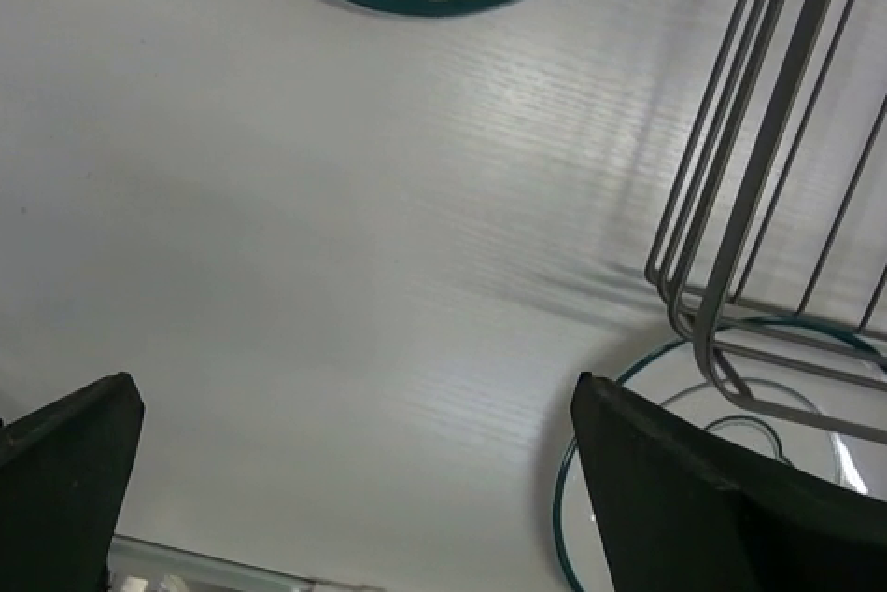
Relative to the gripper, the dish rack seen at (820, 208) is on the right.
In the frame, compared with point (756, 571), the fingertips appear higher.
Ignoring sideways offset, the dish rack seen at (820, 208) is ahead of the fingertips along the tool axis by 15 centimetres.
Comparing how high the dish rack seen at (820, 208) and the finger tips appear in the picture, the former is higher.
